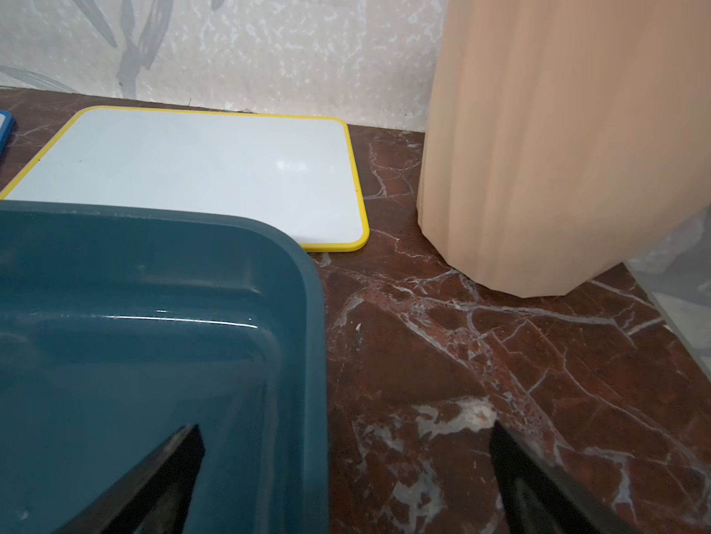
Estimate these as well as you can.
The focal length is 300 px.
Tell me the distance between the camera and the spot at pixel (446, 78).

It's 18.5 cm away.

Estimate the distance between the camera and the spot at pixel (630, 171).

Looks like 14.3 cm.

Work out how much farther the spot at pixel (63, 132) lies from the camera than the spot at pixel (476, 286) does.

5.0 cm.

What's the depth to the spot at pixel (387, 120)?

Maybe 42.8 cm.

